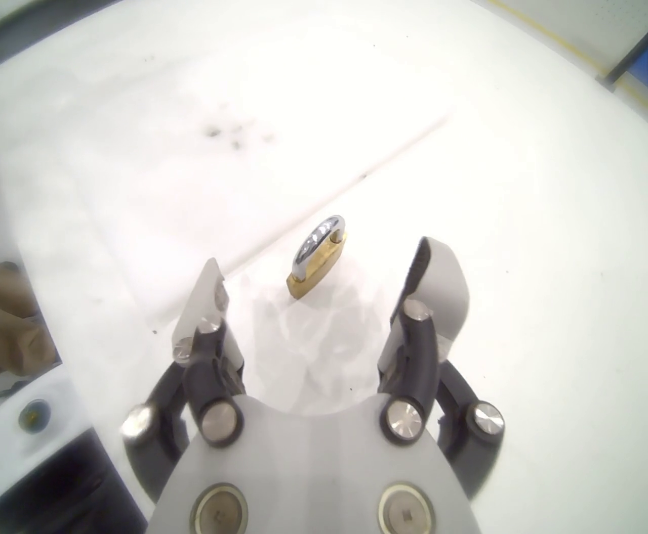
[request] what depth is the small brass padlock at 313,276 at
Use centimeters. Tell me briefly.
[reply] Around 15.0 centimetres.
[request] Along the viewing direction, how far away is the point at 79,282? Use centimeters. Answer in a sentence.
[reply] It's 16.1 centimetres away.
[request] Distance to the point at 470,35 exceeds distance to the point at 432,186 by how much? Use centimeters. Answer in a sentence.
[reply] The point at 470,35 is 8.1 centimetres farther back.
